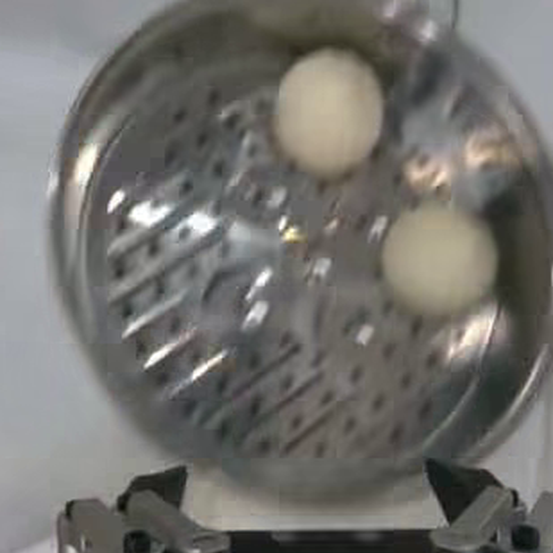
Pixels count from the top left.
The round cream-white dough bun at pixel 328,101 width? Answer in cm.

6.9

